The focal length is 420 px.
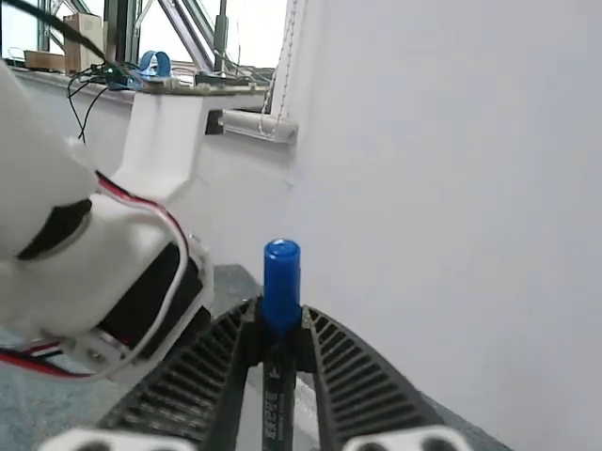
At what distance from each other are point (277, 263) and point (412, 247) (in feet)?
1.297

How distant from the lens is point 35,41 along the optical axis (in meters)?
1.765

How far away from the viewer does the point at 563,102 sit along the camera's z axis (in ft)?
1.240

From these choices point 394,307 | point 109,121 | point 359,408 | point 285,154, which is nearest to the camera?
point 359,408

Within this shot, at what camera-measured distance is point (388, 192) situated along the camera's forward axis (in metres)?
0.513

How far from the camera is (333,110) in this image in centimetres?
56.7

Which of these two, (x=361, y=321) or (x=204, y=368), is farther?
(x=361, y=321)

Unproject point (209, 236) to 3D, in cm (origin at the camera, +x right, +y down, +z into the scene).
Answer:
(-19.0, 1.9, 79.8)

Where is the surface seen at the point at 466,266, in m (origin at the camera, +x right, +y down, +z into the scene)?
(0.165, 0.043, 0.449)

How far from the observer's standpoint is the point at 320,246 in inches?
23.54

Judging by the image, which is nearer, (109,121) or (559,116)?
(559,116)

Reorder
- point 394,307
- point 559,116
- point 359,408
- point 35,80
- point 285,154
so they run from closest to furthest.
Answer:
1. point 359,408
2. point 559,116
3. point 394,307
4. point 285,154
5. point 35,80

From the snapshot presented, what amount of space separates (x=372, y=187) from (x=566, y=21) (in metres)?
0.253

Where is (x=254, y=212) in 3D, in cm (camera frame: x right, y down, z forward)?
(-9.2, -2.2, 70.0)

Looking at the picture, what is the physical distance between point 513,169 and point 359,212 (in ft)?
0.631

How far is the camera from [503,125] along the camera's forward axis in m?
0.416

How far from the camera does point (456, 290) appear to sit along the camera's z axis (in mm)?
458

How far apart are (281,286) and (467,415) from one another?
0.417m

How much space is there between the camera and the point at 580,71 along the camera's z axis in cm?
36.8

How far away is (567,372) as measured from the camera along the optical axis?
1.263 ft

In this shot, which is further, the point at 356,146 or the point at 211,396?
the point at 356,146

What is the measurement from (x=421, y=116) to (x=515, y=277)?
199mm

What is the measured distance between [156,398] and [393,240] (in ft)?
1.463
